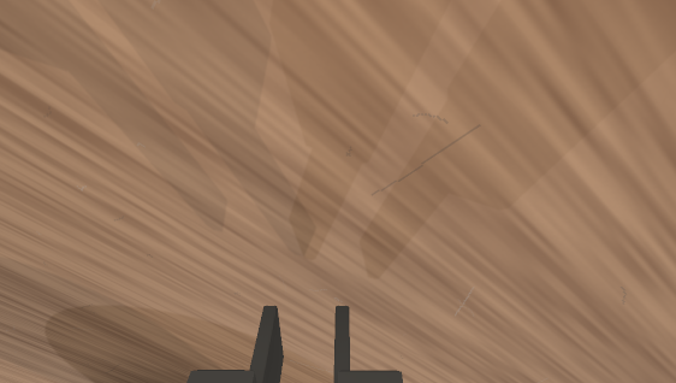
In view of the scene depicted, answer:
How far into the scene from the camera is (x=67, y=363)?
0.229 metres

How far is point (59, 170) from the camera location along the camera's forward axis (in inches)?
4.22

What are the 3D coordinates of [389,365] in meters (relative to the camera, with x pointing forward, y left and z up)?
(0.153, -0.020, -0.069)

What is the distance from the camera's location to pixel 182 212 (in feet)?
0.361

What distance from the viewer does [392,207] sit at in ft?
0.308

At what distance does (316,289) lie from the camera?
0.408 feet

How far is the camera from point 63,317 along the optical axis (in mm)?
180

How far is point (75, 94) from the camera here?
0.290ft

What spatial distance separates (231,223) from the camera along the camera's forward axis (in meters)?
0.109

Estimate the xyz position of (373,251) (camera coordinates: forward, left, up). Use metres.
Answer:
(0.106, -0.010, -0.016)

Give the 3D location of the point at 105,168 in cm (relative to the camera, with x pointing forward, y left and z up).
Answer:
(10.3, 6.0, 0.6)

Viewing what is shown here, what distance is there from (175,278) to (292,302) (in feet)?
0.137

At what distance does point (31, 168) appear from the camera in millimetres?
109

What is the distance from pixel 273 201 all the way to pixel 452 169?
4.4 cm
